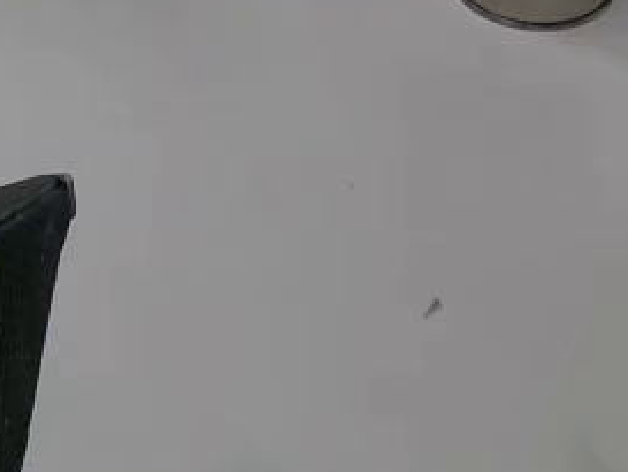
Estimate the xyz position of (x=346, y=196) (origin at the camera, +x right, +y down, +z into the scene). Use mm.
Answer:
(9, -11, 249)

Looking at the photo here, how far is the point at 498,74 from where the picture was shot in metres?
0.277

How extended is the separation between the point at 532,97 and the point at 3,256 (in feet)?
0.709

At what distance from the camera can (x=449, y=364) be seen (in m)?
0.215

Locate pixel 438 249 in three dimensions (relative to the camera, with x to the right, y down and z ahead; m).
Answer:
(0.032, 0.003, 0.237)

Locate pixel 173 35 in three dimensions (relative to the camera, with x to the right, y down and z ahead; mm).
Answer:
(-46, -66, 292)

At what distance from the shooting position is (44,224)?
9.4cm

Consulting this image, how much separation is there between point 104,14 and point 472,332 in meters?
0.167

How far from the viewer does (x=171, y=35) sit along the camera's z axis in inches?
11.51

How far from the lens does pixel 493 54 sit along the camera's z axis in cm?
28.2

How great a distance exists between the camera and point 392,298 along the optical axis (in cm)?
22.8

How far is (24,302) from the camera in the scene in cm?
8.7

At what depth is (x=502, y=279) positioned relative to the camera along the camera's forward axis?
0.230 m

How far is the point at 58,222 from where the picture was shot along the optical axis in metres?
0.101
